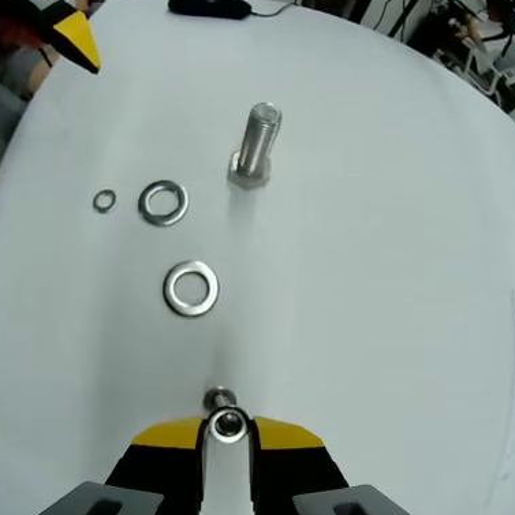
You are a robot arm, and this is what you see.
The real width of the small steel washer @ column 196, row 267 is roughly 3.5 cm.
